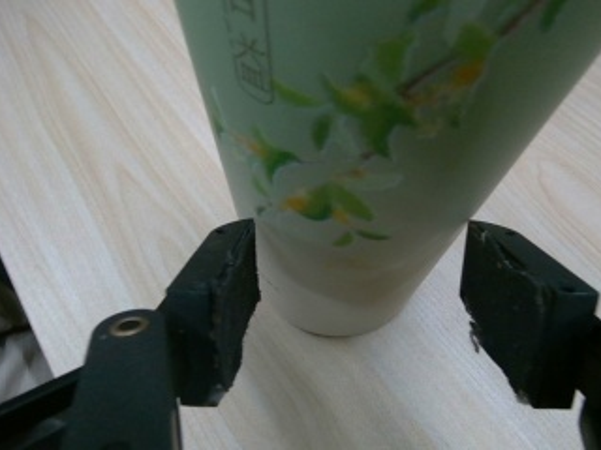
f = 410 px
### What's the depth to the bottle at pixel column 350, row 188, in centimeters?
Close to 8.8 cm.

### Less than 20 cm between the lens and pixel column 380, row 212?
Yes

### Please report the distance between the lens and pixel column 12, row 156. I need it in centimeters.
22.2 cm.

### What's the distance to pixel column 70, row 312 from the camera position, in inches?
About 7.2 in from the camera.

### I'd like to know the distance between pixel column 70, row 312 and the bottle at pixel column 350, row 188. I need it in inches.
Estimated: 6.0 in.

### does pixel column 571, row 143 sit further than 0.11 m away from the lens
Yes

